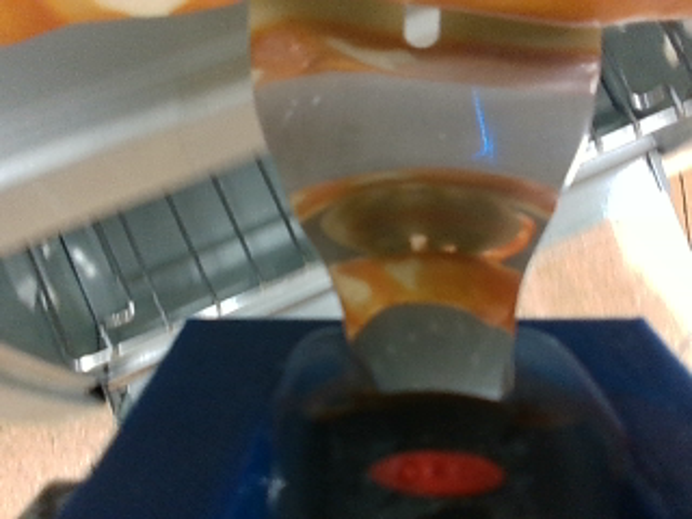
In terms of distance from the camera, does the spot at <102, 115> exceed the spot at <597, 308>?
No
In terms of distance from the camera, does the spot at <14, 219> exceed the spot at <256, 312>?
No
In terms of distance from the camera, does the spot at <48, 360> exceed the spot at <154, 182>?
Yes
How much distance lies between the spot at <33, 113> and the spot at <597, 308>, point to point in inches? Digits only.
13.2
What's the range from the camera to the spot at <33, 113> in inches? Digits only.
5.2
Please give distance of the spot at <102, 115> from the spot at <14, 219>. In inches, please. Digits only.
1.2
